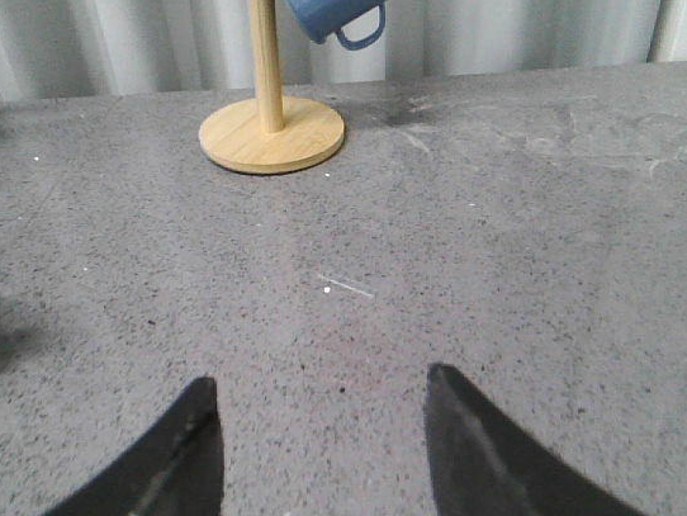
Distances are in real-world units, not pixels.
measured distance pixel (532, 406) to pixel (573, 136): 299 mm
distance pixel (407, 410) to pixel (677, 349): 147 mm
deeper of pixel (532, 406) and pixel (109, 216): pixel (109, 216)
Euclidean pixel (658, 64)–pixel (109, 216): 551 mm
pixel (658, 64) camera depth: 647 mm
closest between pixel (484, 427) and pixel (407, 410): pixel (484, 427)
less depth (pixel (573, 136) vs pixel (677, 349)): pixel (677, 349)
